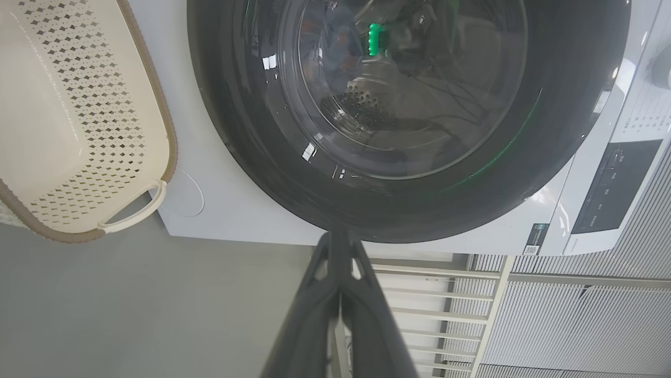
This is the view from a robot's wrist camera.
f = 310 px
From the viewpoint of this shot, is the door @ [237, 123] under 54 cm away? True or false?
true
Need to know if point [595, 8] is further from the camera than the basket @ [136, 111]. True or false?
false
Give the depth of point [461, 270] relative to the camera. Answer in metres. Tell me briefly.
The z-distance from the camera to point [461, 270] is 1.449 m.
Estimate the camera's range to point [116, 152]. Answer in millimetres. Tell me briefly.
In this image, the depth of point [116, 152] is roughly 451 mm.
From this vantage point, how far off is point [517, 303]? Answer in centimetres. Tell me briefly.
Point [517, 303] lies at roughly 149.4 cm from the camera.
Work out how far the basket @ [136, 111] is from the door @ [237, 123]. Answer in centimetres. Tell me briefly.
The direct distance between the basket @ [136, 111] and the door @ [237, 123] works out to 16.1 cm.
